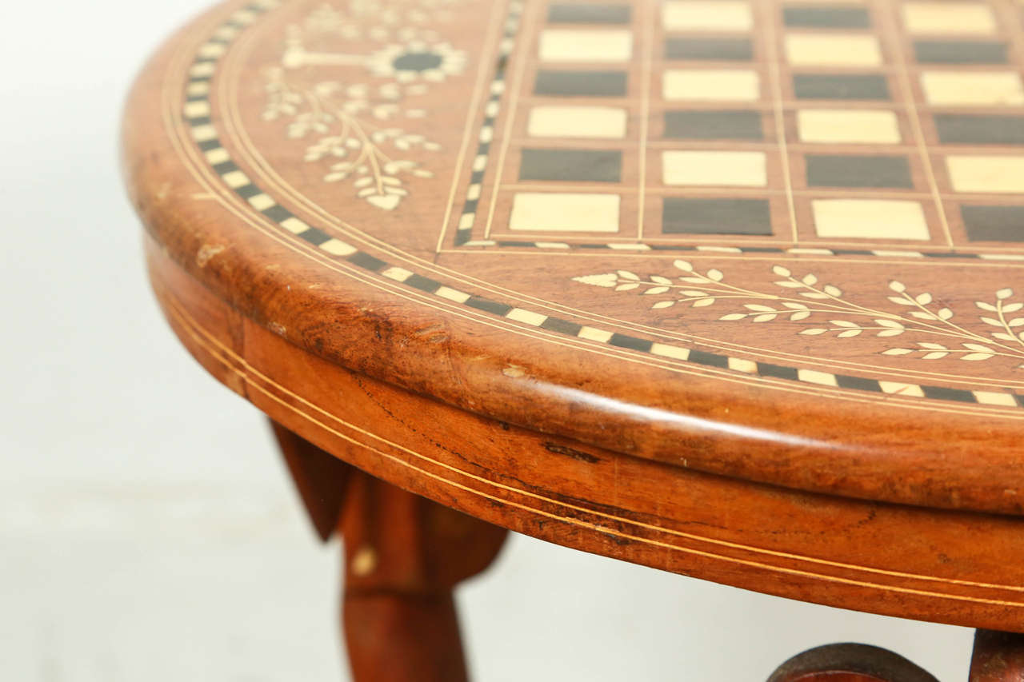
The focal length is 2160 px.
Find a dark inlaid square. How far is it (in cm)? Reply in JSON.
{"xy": [716, 216], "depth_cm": 46.8}
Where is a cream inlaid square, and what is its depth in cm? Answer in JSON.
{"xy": [870, 219], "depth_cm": 46.8}
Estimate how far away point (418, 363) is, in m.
0.418
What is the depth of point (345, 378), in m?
0.437
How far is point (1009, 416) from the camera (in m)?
0.396
